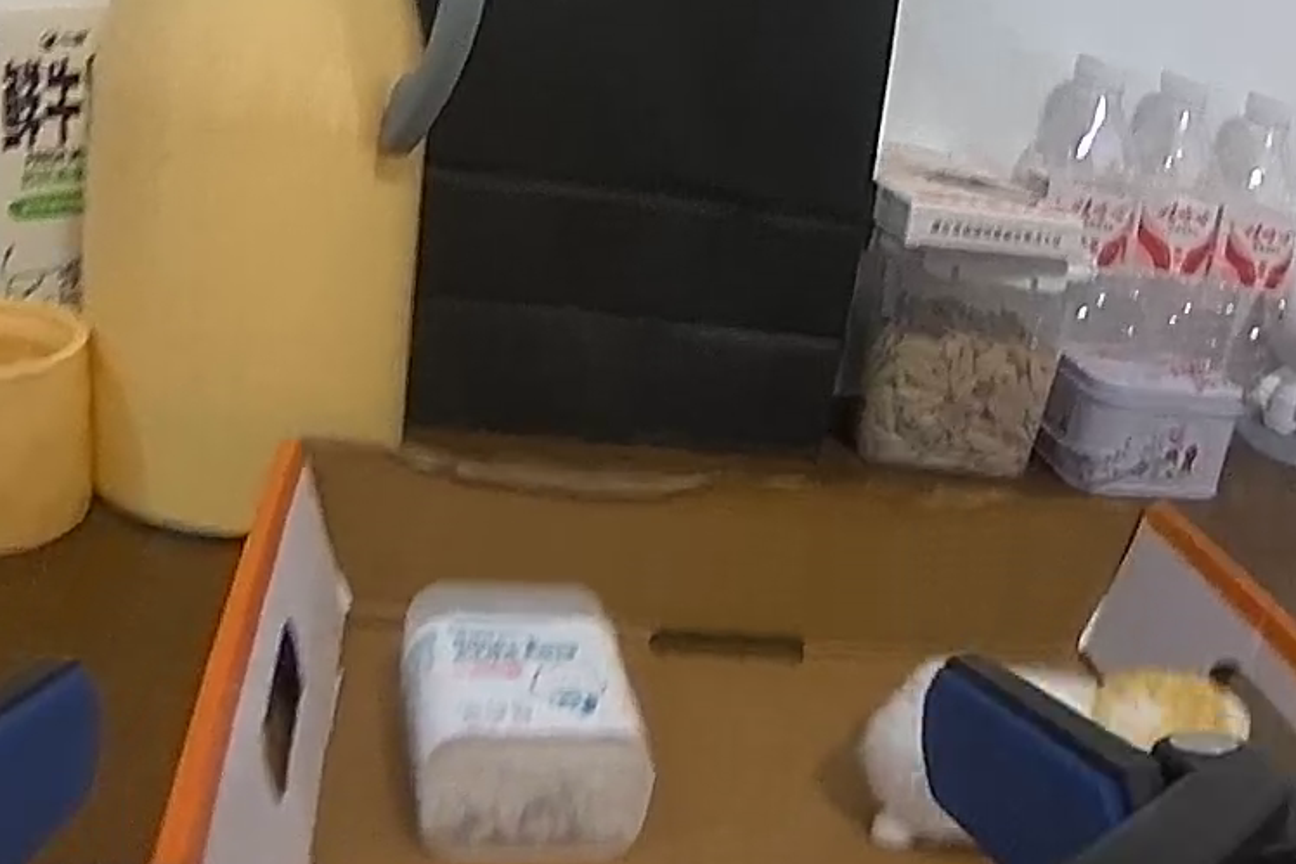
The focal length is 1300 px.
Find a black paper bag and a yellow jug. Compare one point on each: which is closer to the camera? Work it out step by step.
Black paper bag: pixel (664, 109), depth ≈ 61.9 cm
Yellow jug: pixel (265, 198), depth ≈ 47.6 cm
Comparison: 47.6 < 61.9
Closer to the camera: yellow jug
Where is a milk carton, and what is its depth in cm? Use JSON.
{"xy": [21, 128], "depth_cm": 54.2}
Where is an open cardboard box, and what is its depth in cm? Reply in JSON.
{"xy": [246, 681], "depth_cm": 31.1}
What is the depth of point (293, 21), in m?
0.463
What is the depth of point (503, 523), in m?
0.451
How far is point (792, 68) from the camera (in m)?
0.609
